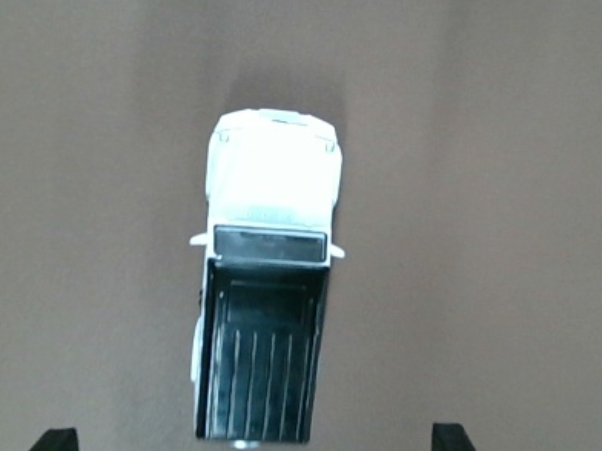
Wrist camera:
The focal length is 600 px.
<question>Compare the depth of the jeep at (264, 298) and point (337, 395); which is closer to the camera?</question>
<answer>The jeep at (264, 298).</answer>
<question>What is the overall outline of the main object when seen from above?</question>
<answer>It is a long, roughly rectangular shape with rounded corners at one end.</answer>
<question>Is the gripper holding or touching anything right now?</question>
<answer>Nothing, it looks empty.</answer>
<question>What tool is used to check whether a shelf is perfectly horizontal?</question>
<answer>A spirit level</answer>
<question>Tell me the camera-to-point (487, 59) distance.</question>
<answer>24.6 centimetres.</answer>
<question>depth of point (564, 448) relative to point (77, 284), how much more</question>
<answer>4.1 centimetres.</answer>
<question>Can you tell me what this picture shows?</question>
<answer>A white and black toy vehicle seen from above on a plain brownish surface, with two dark gripper tips at the bottom edge.</answer>
